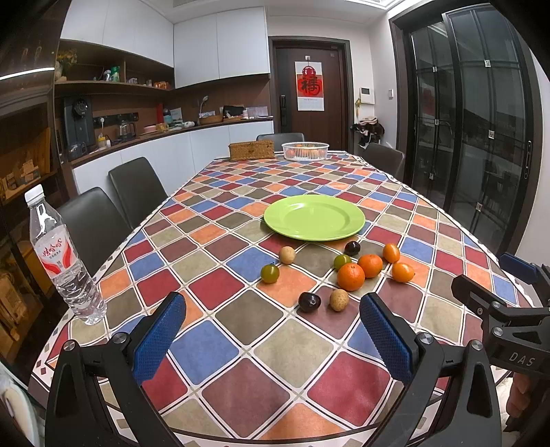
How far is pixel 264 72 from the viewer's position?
166.5 cm

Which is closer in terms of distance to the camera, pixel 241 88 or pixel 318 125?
pixel 241 88

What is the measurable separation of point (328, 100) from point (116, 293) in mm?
2788

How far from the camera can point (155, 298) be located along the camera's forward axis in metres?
0.284

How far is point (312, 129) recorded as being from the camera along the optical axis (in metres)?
2.409

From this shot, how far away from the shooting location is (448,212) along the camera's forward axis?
1.223m

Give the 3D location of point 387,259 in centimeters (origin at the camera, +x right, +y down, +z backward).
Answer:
(19.4, 4.3, -32.0)

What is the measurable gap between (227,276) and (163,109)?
2.603m

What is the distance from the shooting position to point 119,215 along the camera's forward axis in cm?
76.5

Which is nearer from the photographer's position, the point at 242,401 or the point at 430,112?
the point at 242,401

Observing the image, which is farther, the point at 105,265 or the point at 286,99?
the point at 286,99

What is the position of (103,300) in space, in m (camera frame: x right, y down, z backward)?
(-0.281, 0.111, -0.255)

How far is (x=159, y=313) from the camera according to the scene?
84mm

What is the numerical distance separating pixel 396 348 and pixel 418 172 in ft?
7.274

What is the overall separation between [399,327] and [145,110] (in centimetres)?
248.9

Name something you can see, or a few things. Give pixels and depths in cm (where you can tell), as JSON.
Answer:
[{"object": "wicker box", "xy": [251, 151], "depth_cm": 112.5}, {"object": "empty green plate", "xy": [315, 218], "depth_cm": 46.7}, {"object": "water bottle", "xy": [62, 261]}]

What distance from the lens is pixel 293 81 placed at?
6.853 feet

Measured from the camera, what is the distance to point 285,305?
267mm
